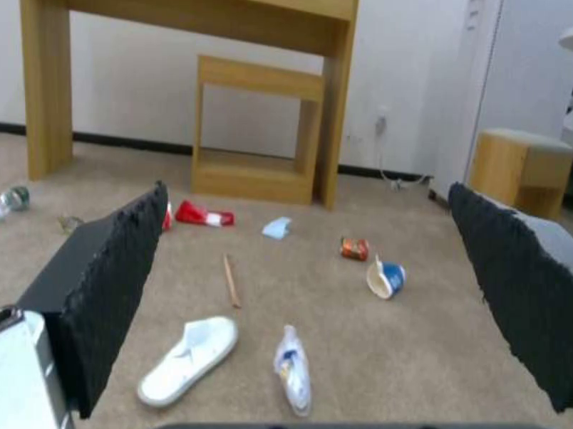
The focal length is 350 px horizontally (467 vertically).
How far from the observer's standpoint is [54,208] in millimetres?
1230

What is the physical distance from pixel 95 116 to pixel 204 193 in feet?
2.940

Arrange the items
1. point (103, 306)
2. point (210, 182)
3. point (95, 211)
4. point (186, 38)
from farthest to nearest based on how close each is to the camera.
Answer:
1. point (186, 38)
2. point (210, 182)
3. point (95, 211)
4. point (103, 306)

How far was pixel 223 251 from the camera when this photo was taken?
116.9cm

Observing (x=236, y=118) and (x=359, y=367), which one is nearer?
(x=359, y=367)

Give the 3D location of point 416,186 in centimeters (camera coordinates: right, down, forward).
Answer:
(87.8, -14.2, 233.8)

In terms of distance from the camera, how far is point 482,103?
170.7 centimetres

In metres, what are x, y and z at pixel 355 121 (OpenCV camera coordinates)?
(0.448, -0.455, 2.231)

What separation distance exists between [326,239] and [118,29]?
4.842ft

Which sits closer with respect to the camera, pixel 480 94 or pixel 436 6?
pixel 480 94

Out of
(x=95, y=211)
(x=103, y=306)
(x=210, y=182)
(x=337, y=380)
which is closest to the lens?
(x=103, y=306)

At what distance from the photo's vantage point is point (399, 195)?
2.074m

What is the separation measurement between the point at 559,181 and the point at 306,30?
125.8 centimetres

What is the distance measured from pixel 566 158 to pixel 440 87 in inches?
37.55

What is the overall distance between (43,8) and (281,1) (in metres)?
0.973

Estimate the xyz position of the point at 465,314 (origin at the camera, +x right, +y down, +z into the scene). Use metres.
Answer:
(0.555, 0.233, 1.084)

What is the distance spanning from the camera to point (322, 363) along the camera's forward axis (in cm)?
81.2

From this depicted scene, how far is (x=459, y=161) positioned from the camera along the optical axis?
1854mm

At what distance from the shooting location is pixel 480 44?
1.717m

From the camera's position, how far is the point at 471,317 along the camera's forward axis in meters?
1.075

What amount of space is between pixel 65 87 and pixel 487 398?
1.895 metres

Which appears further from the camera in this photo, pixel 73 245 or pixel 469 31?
pixel 469 31

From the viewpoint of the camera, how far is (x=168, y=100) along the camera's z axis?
200.6 cm
